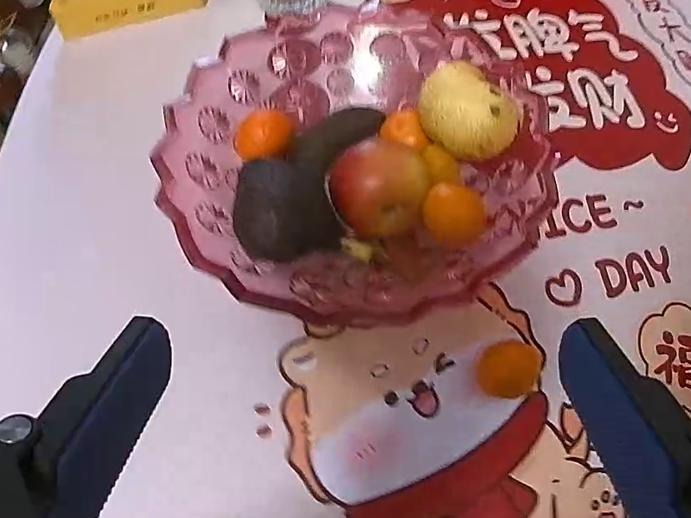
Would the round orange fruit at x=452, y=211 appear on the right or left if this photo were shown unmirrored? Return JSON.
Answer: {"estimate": "right"}
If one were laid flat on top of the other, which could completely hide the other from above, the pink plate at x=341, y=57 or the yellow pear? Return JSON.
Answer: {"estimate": "the pink plate"}
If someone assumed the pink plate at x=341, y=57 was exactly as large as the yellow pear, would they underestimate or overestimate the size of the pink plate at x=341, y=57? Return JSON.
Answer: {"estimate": "underestimate"}
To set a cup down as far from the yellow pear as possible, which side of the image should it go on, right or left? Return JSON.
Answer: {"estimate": "left"}
